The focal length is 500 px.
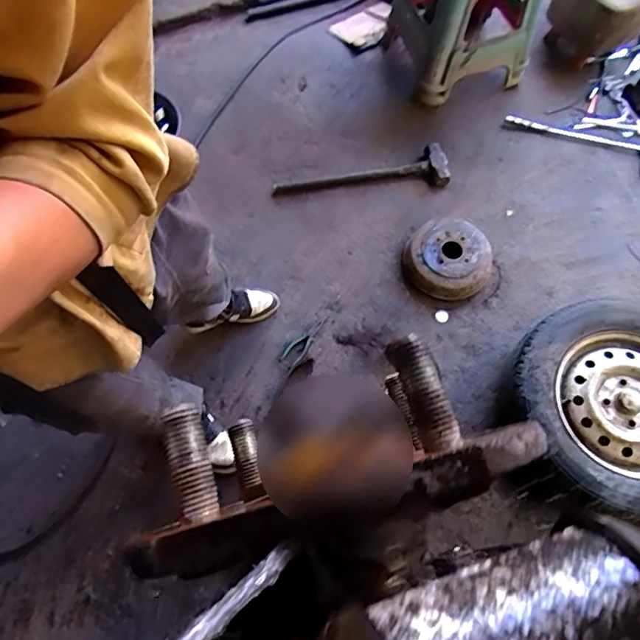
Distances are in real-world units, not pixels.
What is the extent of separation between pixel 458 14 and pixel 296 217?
2.466ft

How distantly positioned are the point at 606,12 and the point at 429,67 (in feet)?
1.938

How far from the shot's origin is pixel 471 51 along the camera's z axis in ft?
5.288

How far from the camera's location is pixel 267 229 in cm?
159.4

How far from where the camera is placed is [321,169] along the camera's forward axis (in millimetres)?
1705

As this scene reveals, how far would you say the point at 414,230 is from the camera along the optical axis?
1622 millimetres

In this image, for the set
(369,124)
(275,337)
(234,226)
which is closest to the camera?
(275,337)

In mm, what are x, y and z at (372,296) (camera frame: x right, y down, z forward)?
(158, -69, 1505)

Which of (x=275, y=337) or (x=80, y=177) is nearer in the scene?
(x=80, y=177)

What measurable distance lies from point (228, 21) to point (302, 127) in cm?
70.0

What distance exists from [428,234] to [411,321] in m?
0.267

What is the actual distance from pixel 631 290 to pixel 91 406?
1.545 metres

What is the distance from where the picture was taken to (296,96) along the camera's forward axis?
1.815 m

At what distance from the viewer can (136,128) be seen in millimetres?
266

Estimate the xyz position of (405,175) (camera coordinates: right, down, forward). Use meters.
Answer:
(0.284, -0.483, 1.679)

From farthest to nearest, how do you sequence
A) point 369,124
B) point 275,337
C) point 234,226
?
point 369,124, point 234,226, point 275,337

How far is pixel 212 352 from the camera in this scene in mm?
1410

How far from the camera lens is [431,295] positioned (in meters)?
1.481

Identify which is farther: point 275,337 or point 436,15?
point 436,15

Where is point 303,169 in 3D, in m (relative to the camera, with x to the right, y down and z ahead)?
(-0.056, -0.507, 1.702)

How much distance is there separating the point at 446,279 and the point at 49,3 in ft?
4.349

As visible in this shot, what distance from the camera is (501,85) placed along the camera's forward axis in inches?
70.34
